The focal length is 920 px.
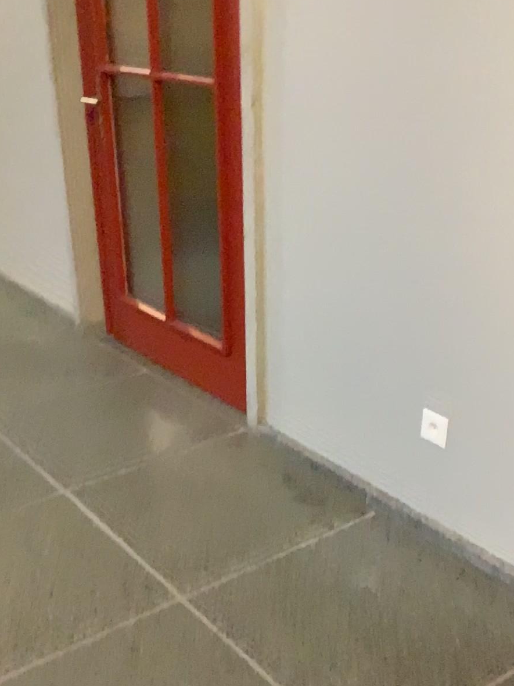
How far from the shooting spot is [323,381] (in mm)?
2770

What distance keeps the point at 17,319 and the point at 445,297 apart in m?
2.55

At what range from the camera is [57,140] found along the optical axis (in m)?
3.83

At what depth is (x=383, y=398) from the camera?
2568 mm

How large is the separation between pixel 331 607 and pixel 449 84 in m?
1.27

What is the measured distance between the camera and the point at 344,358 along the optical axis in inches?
105

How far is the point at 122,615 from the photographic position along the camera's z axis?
2.24 metres

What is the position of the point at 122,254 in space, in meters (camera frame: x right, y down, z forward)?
(-0.56, -0.37, 3.89)

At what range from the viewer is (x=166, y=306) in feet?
13.0

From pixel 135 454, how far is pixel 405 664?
1.27 meters

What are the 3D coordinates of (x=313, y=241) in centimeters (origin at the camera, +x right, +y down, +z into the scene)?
(16, -29, 266)

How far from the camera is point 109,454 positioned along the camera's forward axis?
302cm

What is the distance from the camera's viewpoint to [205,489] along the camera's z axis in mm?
2803

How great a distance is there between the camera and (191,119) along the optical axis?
3.97m

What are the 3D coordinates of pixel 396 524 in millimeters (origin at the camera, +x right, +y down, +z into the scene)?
(397, 514, 2585)

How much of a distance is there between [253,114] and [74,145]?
124 cm
